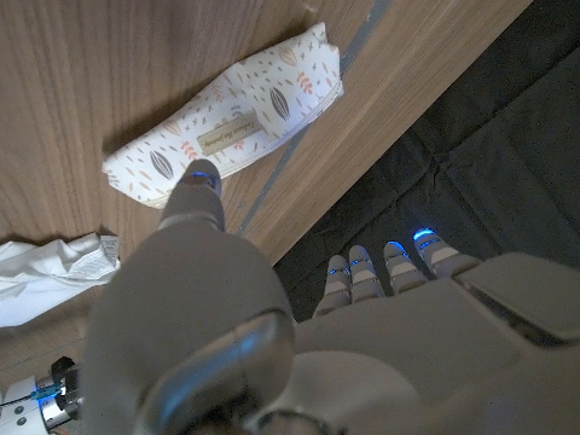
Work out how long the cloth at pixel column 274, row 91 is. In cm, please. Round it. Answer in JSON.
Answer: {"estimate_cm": 19}
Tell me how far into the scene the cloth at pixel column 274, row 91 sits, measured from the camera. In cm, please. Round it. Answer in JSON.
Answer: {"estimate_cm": 20}
